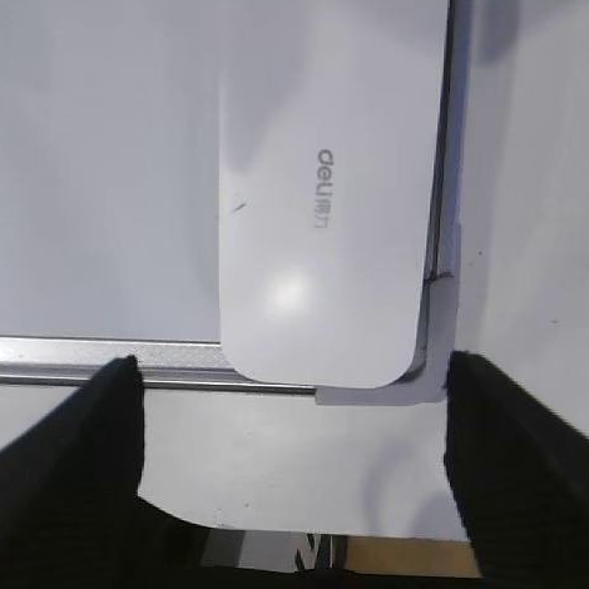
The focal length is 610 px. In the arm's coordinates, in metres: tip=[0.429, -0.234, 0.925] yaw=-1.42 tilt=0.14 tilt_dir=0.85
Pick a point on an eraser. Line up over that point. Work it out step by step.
Eraser: pixel (326, 201)
Where the gripper would land: (307, 280)
Gap right in the image: about 0.006 m
Gap up in the image: about 0.024 m
Image right, in the arm's axes = (cos(yaw), sin(yaw)) = (cos(-1.42), sin(-1.42)) = (0.150, -0.989)
Image up, in the arm's axes = (-sin(yaw), cos(yaw)) = (0.989, 0.150)
Move = gap right * image right + gap up * image up = 0.006 * (0.150, -0.989) + 0.024 * (0.989, 0.150) = (0.025, -0.002) m
New position = tip + move = (0.429, -0.234) + (0.025, -0.002) = (0.454, -0.236) m
Distance to move = sqrt(0.025^2 + (-0.002)^2) = 0.025 m
Lined up before the move (within 0.02 m)? 0.025 >= 0.02, so no
